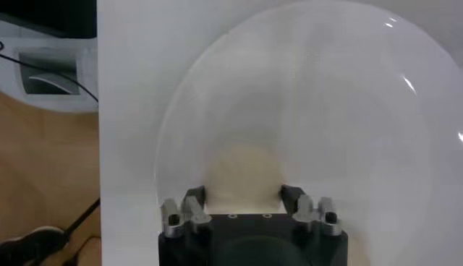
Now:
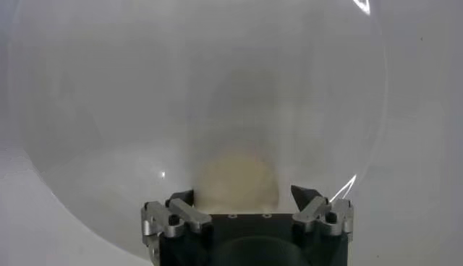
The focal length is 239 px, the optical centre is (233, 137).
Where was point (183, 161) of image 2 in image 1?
hidden
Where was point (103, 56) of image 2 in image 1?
[223, 138]
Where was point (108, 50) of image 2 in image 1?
[229, 133]
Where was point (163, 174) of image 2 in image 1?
hidden
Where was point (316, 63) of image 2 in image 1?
[411, 149]
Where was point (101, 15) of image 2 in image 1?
[227, 105]
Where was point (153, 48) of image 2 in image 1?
[265, 131]
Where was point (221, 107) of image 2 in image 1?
[318, 184]
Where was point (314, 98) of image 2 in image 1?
[406, 180]
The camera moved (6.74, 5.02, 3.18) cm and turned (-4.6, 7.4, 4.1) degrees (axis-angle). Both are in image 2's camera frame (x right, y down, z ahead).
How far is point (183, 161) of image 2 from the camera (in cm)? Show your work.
Same point in image 1: hidden, so can't triangulate
Depth ≈ 22.2 cm
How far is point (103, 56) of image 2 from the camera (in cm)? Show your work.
Same point in image 1: (223, 138)
Lens distortion: small
Without the rotation = (223, 138) rotated by (4.6, -7.4, -4.1) degrees = (191, 120)
Parallax in x = 191 - 103 = 88 px
Pixels from centre = 191 - 233 = -42 px
Depth = (focal length * move right - pixels from centre * move ahead) / parallax = (239 * 6.74 - (-42) * 3.18) / 88 = (1610.86 - (-133.56)) / 88 = 1744.42 / 88 = 19.8 cm
